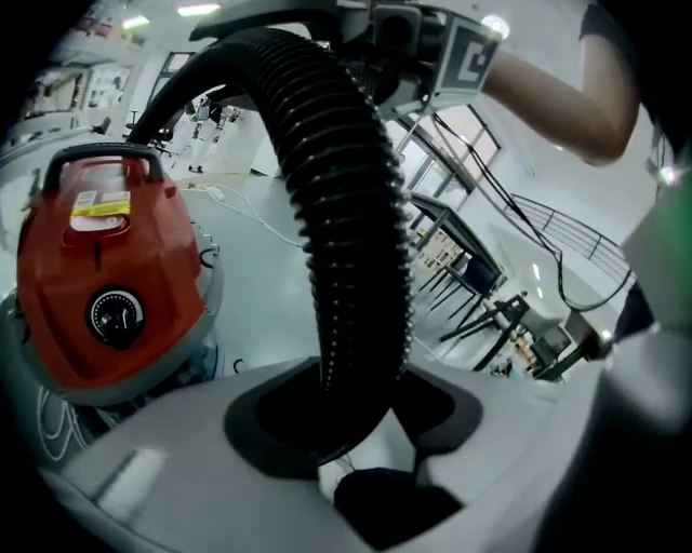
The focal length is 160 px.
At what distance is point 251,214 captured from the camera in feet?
3.56

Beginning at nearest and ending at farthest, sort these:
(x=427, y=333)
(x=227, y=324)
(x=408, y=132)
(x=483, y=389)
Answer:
1. (x=483, y=389)
2. (x=227, y=324)
3. (x=427, y=333)
4. (x=408, y=132)

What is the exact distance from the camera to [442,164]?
3552 mm

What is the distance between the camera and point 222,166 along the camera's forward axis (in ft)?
7.77

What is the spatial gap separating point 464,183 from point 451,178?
1.735 ft

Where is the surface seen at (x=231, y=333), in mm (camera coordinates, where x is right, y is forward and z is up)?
(-363, 419, -176)

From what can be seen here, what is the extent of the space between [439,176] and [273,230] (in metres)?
4.67

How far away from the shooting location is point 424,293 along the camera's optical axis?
1935 millimetres

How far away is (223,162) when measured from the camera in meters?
2.33

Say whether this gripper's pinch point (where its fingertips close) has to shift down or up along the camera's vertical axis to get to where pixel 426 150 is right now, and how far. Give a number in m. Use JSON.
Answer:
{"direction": "up", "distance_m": 3.292}

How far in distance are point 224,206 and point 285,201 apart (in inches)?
37.94

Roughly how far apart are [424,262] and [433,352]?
120.40 inches

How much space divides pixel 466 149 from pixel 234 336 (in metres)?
5.91

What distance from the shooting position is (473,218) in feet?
13.02

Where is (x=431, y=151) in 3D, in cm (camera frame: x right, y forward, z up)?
(211.7, 338.1, 324.5)

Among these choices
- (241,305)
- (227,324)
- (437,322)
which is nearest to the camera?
(227,324)

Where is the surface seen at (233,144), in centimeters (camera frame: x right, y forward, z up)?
(-225.2, 219.7, 252.9)

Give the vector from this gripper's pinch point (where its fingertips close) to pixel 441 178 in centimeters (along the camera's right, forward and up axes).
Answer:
(250.4, 366.3, 274.4)

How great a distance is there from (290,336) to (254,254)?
0.48 meters

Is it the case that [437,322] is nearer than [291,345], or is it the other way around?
[291,345]

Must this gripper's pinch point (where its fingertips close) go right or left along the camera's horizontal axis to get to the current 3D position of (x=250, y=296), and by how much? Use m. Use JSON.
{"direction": "left", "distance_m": 0.391}

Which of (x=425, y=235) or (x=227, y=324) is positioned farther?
(x=425, y=235)

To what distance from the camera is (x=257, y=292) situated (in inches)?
23.73

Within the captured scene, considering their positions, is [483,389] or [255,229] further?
[255,229]

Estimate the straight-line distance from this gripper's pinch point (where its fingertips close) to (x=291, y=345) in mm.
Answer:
500

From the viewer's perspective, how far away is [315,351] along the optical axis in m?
0.55

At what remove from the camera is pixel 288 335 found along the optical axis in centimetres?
54.4
